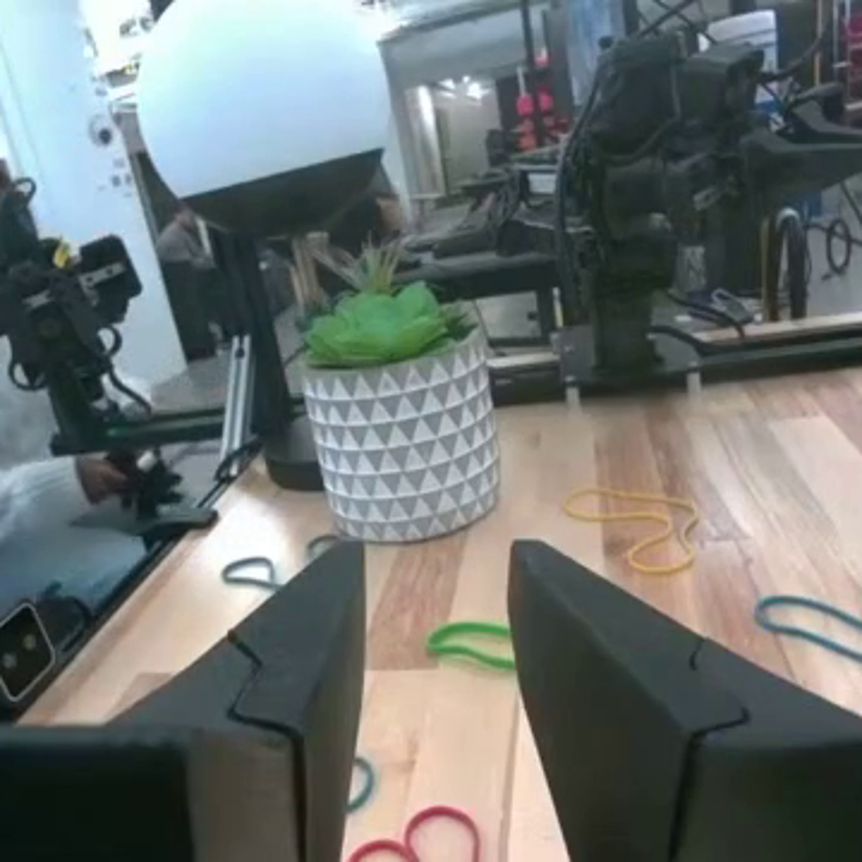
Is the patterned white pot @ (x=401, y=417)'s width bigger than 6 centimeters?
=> Yes.
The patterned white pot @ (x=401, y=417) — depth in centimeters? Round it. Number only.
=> 51
